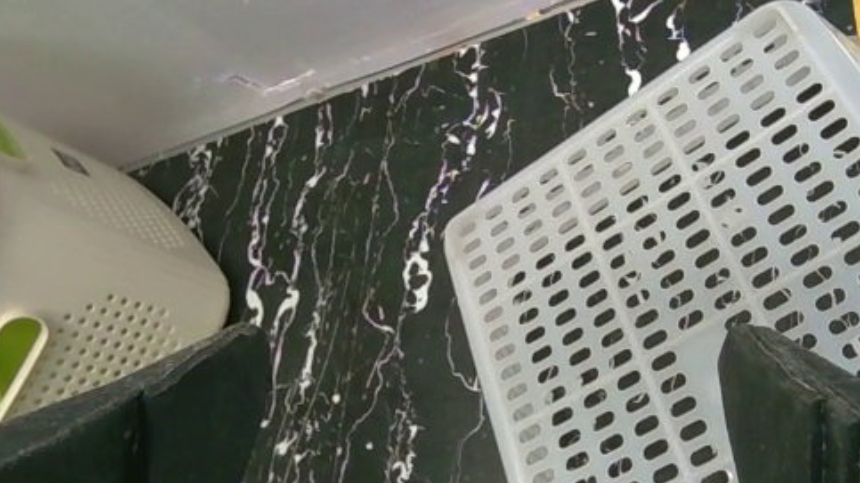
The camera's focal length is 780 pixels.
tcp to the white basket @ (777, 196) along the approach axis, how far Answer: About 113 mm
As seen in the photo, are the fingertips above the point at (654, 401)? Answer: Yes
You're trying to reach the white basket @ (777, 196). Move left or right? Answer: Right
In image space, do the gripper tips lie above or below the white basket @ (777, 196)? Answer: Below
